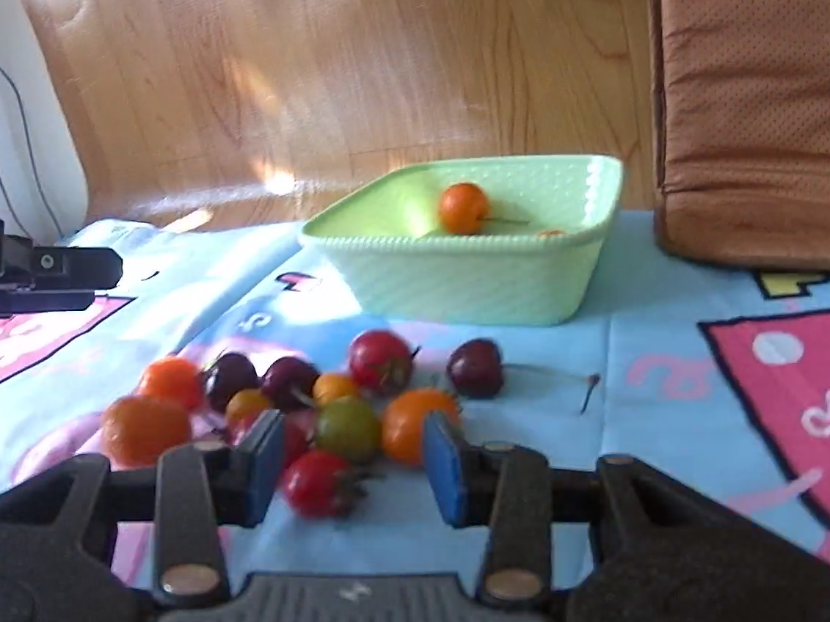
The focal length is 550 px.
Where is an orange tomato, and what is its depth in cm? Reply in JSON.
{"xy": [406, 414], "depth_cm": 19.4}
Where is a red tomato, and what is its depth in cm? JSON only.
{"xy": [378, 354], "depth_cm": 23.3}
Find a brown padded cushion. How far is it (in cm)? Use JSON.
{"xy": [781, 109], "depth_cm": 30.8}
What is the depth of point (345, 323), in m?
0.31
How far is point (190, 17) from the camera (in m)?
0.51
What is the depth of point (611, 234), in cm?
34.6
